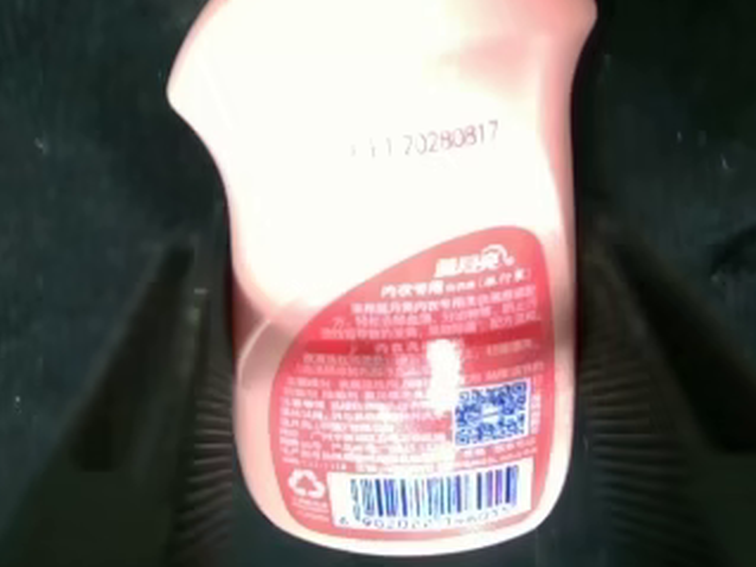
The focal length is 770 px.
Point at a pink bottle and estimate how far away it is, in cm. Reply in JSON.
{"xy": [380, 55], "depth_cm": 8.3}
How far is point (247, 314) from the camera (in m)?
0.101
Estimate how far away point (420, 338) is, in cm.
9.5
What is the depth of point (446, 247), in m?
0.091
